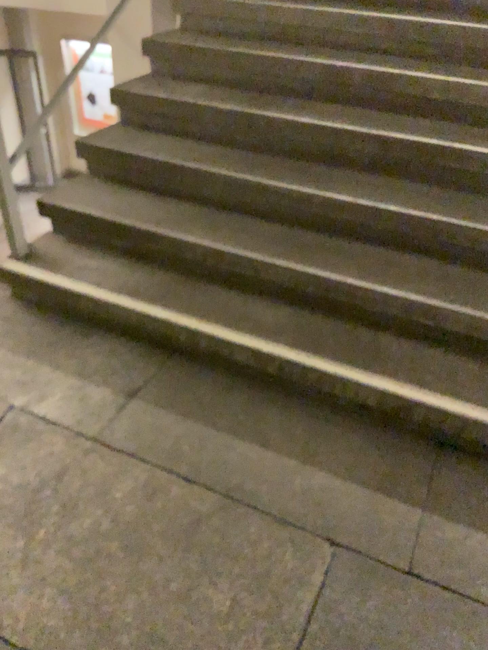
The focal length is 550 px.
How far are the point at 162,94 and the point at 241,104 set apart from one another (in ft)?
1.28

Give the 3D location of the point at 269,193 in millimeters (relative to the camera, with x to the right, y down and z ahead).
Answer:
(103, -489, 2143)

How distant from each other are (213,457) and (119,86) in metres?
1.86

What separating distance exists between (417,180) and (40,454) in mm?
1685

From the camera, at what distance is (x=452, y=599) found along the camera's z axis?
1.33 m

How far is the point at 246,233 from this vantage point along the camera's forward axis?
6.98 feet

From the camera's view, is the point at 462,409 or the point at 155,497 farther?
the point at 462,409

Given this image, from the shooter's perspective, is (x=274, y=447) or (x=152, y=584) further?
(x=274, y=447)

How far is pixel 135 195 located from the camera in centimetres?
239

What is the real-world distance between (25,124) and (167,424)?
1284 mm

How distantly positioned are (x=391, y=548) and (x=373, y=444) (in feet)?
1.16

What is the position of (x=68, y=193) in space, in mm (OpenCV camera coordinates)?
(-747, -536, 2350)

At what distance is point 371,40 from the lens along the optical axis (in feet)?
8.11

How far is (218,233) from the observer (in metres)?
2.12

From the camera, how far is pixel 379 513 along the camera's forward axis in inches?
59.2

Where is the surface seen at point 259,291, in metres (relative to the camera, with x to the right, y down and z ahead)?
(0.06, -0.10, 2.08)

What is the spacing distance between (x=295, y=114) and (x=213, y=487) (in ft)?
5.14

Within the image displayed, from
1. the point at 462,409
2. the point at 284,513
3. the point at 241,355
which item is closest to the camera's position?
the point at 284,513

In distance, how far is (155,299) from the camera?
203cm

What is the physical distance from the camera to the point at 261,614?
1.28 metres

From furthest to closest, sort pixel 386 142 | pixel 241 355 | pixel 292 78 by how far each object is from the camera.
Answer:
pixel 292 78
pixel 386 142
pixel 241 355

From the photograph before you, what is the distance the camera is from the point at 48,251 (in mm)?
2283

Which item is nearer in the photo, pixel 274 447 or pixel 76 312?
pixel 274 447
